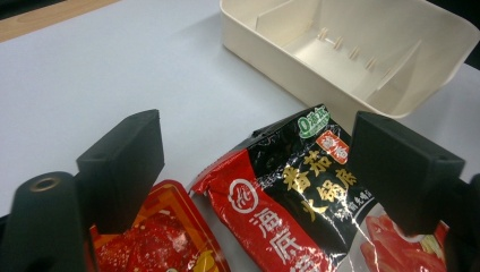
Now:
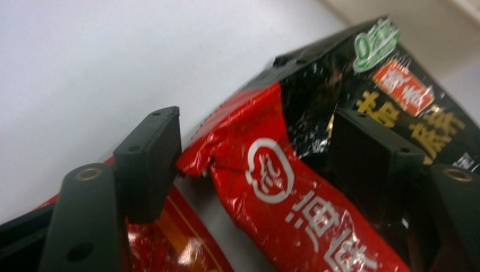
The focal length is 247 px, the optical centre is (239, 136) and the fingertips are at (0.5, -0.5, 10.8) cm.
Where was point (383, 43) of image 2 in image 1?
[319, 121]
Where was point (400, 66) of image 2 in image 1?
[332, 133]
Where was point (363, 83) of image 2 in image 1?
[308, 145]
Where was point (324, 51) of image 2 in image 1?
[276, 129]
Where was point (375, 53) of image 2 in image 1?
[314, 127]
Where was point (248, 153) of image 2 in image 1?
[229, 185]
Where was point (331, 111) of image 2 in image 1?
[284, 163]
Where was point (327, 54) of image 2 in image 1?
[278, 131]
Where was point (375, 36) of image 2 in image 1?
[312, 117]
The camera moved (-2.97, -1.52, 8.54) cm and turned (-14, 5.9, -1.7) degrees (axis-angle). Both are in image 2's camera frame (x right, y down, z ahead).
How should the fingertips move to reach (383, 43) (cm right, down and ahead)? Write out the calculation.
In image 1: (319, 121)
Lens distortion: small
With the camera's turn undone = (319, 121) rotated by (14, -5.9, 1.7) degrees = (296, 62)
Parallax in x = 296 − 383 = -87 px
Pixels from centre = 296 − 239 = 57 px
Depth = (focal length × move right − pixels from centre × move ahead) / parallax = (247 × (-2.97) − 57 × 8.54) / (-87) = (-733.59 − 486.78) / (-87) = -1220.37 / (-87) = 14.0 cm
Right of the camera = (x − centre x) × depth / focal length = (383 − 239) × 14.0 / 247 = 8.2 cm
Down from the camera = (y − centre y) × depth / focal length = (43 − 136) × 14.0 / 247 = -5.3 cm
From the fingertips = (right, down, depth) − fingertips = (8.2, -5.3, 14.0) − (0.5, -0.5, 10.8) = (7.7, -4.8, 3.2) cm
Between the fingers? no
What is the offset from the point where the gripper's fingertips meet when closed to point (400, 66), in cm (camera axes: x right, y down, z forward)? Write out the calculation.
In image 1: (332, 133)
Lens distortion: small
With the camera's turn undone = (332, 133) rotated by (14, -5.9, 1.7) degrees = (307, 75)
Parallax in x = 307 − 400 = -93 px
Pixels from centre = 307 − 239 = 68 px
Depth = (focal length × move right − pixels from centre × move ahead) / parallax = (247 × (-2.97) − 68 × 8.54) / (-93) = (-733.59 − 580.72) / (-93) = -1314.31 / (-93) = 14.1 cm
Right of the camera = (x − centre x) × depth / focal length = (400 − 239) × 14.1 / 247 = 9.2 cm
Down from the camera = (y − centre y) × depth / focal length = (66 − 136) × 14.1 / 247 = -4.0 cm
From the fingertips = (right, down, depth) − fingertips = (9.2, -4.0, 14.1) − (0.5, -0.5, 10.8) = (8.7, -3.5, 3.3) cm
Between the fingers? no
